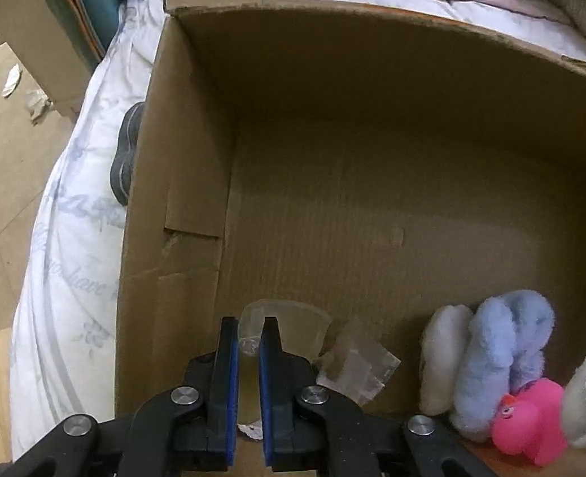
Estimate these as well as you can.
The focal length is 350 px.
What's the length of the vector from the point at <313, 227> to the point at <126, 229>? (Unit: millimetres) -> approximately 119 mm
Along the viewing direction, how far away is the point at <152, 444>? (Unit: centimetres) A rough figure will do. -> approximately 6 cm
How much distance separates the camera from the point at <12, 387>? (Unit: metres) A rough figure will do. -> approximately 0.19 m
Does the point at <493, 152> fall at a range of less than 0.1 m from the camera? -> no
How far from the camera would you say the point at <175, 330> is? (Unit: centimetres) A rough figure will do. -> approximately 15 cm
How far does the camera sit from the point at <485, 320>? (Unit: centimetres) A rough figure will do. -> approximately 15 cm
